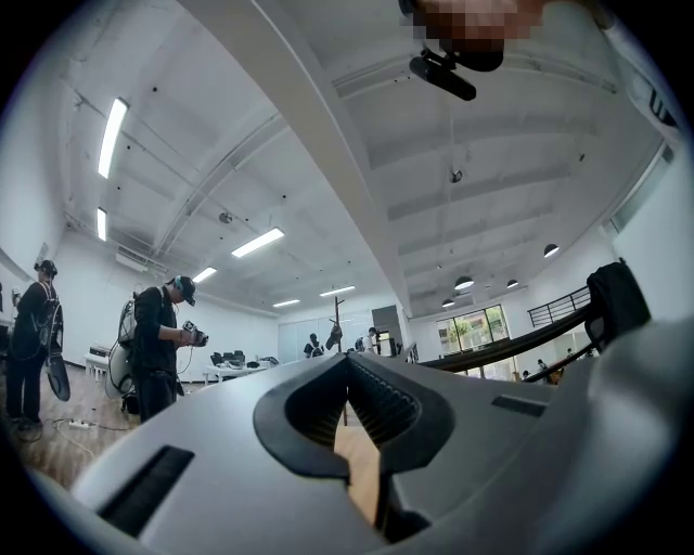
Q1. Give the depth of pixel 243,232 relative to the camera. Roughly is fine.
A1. ~11 feet

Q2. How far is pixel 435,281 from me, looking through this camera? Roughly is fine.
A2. ~22 feet

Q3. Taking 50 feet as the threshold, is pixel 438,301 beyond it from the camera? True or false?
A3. False

